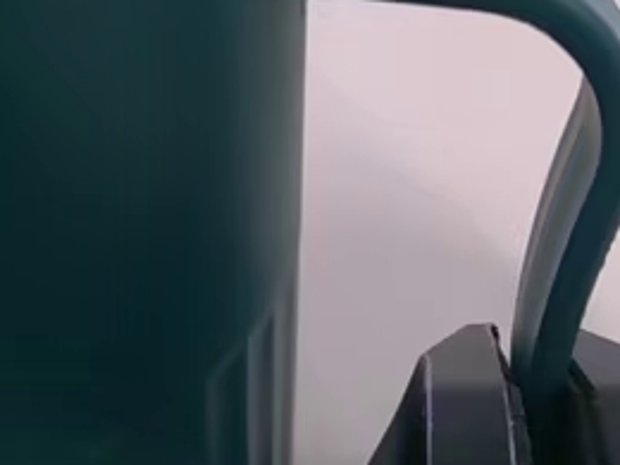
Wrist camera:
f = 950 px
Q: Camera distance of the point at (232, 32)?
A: Roughly 7.0 centimetres.
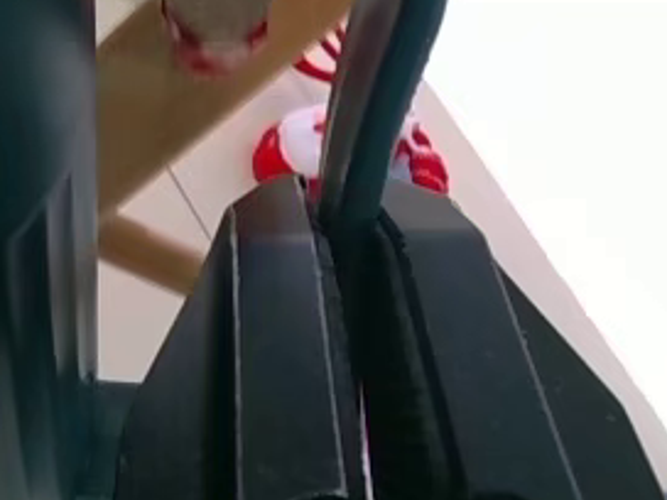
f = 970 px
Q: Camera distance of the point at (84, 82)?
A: Roughly 8.5 centimetres.
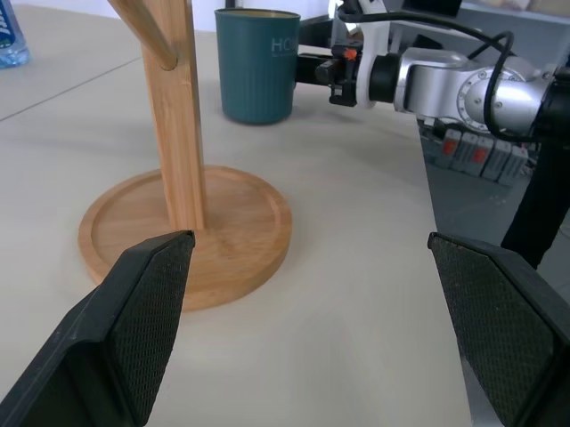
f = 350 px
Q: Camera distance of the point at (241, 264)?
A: Roughly 19.5 centimetres.
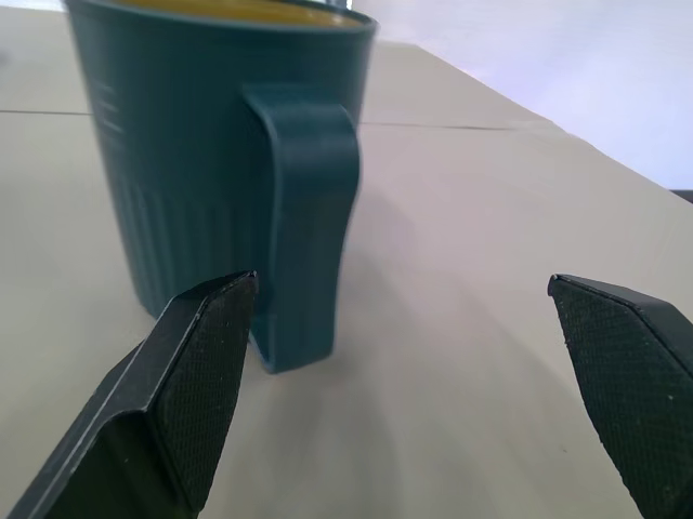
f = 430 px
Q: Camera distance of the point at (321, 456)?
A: Roughly 11.5 centimetres.
